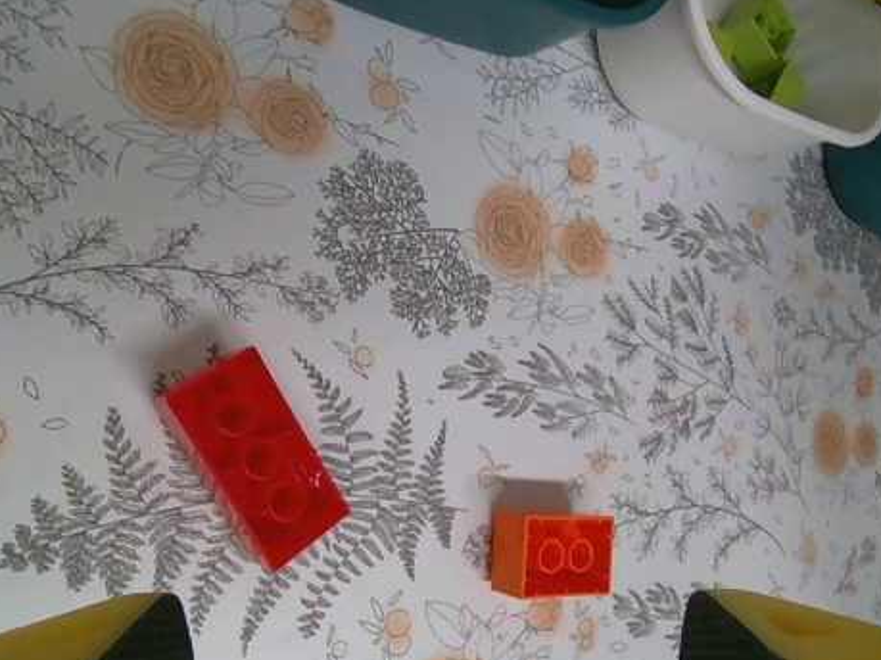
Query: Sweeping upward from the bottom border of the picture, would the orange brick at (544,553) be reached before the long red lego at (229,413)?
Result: yes
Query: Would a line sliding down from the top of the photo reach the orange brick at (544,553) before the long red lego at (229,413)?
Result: no
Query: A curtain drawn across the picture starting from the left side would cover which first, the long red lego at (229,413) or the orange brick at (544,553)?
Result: the long red lego
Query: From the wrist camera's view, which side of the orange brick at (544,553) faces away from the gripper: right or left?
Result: right
